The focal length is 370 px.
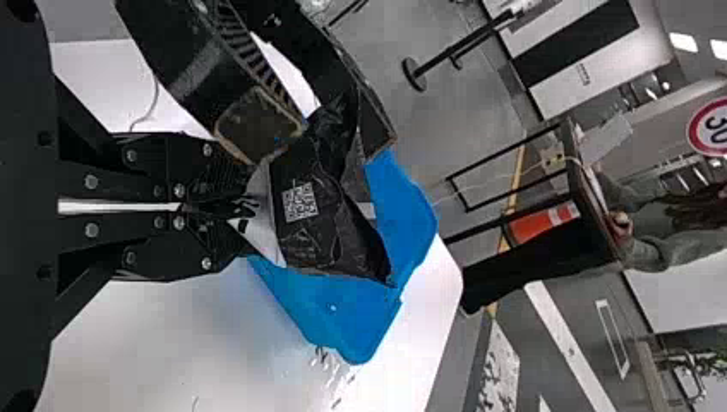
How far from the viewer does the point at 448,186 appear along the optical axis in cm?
280.7

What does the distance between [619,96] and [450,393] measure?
5399mm

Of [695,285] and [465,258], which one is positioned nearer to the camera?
[465,258]

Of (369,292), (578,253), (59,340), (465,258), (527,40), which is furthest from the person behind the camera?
(527,40)

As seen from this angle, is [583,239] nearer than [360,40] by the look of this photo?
Yes

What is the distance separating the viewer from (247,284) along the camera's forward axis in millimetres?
391

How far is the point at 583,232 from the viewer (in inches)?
67.95

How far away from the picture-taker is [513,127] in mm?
5153

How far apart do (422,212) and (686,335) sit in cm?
722.3

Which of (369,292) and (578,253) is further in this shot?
(578,253)

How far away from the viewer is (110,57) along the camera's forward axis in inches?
14.23

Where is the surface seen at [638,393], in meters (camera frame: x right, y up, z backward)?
(3.428, -2.405, -4.684)

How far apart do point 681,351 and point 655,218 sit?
220.14 inches

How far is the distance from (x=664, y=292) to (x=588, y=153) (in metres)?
5.61

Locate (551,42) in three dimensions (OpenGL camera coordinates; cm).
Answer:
(269.0, 239.7, -544.3)

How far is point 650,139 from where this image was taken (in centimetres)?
412.5

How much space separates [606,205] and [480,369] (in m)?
1.19

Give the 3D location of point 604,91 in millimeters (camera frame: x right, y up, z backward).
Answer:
(3461, 1657, -5419)

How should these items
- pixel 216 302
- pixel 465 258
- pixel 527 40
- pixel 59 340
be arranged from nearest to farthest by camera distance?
1. pixel 59 340
2. pixel 216 302
3. pixel 465 258
4. pixel 527 40

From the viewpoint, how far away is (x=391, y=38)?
314.4 centimetres

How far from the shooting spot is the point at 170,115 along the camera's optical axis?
0.39 m

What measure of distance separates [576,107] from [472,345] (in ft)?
15.84

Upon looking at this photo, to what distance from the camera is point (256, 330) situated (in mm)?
378
